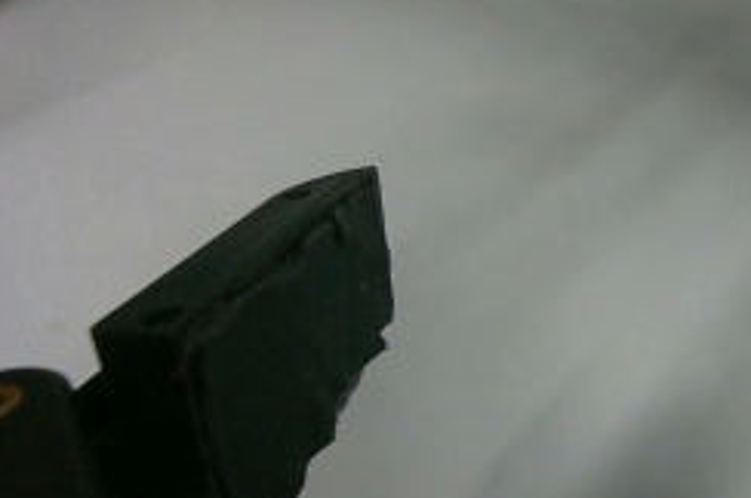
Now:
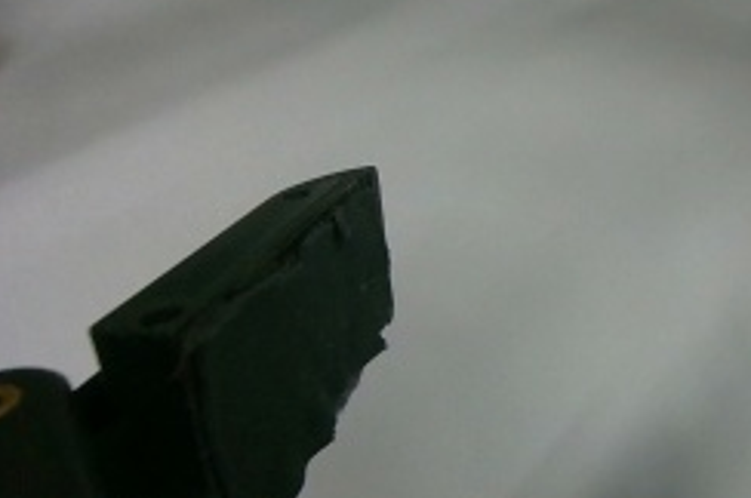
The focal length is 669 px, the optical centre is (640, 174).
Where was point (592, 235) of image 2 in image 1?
[594, 210]
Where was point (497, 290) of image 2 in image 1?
[494, 262]
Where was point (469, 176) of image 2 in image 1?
[470, 145]
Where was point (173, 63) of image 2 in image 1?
[171, 15]
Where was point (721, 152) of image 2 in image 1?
[728, 133]
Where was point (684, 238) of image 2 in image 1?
[688, 218]
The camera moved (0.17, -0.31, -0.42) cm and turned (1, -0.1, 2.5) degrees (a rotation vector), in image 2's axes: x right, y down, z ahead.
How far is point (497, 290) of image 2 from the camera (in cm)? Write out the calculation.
In image 1: (494, 262)
Lens distortion: small
Corrected for the turn = (494, 262) rotated by (-1, 0.1, -2.5) degrees = (499, 280)
Shift in y = 280 - 290 = -10 px
Pixels from centre = 280 - 174 = 106 px
Depth = (focal length · move down - pixels from centre · move ahead) / shift = (669 · (-0.31) - 106 · (-0.42)) / (-10) = (-207.39 - (-44.52)) / (-10) = -162.87 / (-10) = 16.3 cm
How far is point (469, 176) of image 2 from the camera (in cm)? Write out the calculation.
In image 1: (470, 145)
Lens distortion: small
Corrected for the turn = (470, 145) rotated by (-1, 0.1, -2.5) degrees = (470, 164)
Shift in y = 164 - 176 = -12 px
Pixels from centre = 164 - 174 = -10 px
Depth = (focal length · move down - pixels from centre · move ahead) / shift = (669 · (-0.31) - (-10) · (-0.42)) / (-12) = (-207.39 - 4.2) / (-12) = -211.59 / (-12) = 17.6 cm
